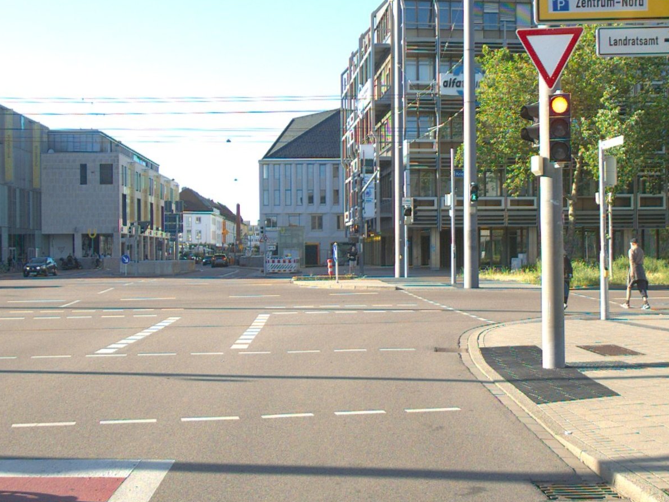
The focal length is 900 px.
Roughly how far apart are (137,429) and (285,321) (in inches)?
428

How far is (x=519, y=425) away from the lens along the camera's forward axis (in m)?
7.80

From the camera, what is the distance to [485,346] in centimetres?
1358

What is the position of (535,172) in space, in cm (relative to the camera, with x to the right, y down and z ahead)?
(1400, -519, 6235)

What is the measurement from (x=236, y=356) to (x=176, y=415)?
4.13 meters

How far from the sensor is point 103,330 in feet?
55.1

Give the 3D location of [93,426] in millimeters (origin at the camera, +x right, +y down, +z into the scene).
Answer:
(-2021, 1402, 7650)

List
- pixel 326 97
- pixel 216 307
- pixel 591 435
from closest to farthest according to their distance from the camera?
pixel 591 435 → pixel 216 307 → pixel 326 97

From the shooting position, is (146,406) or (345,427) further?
(146,406)

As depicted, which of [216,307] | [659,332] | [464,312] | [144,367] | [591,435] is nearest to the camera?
[591,435]

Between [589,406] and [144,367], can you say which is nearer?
[589,406]

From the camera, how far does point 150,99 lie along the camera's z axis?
1330 inches

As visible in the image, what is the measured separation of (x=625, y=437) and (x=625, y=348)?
20.6 ft

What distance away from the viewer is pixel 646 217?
2670 inches

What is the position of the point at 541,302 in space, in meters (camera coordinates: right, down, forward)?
(5.45, 1.30, 23.60)

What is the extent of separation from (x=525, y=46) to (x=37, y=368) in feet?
23.4

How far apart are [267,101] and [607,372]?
25136 mm

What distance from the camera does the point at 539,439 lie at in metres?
7.17

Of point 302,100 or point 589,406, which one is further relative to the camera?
point 302,100

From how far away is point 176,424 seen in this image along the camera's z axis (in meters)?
7.86

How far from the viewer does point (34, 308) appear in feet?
74.0

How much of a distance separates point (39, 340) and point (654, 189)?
52.4 m

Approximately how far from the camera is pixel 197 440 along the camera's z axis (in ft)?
23.7
